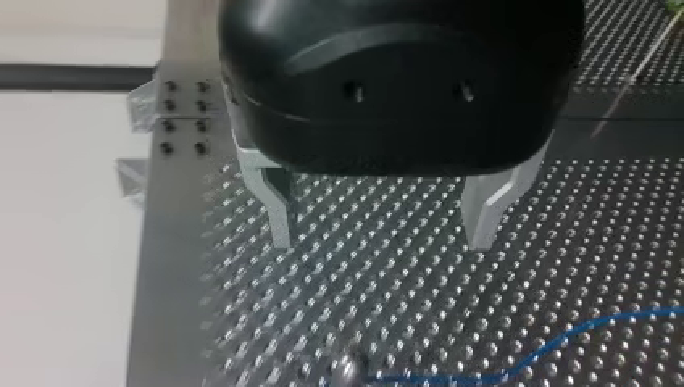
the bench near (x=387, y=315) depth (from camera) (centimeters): 36.9
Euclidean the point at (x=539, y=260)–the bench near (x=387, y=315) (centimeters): 15.2
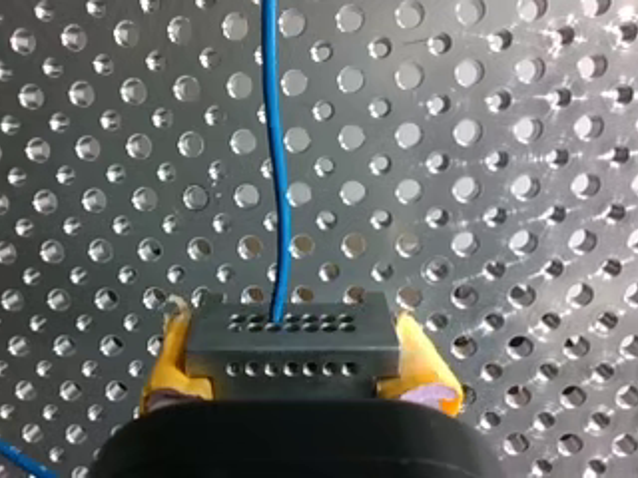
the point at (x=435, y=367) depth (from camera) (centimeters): 11.9
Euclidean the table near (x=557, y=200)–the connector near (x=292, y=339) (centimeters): 14.0
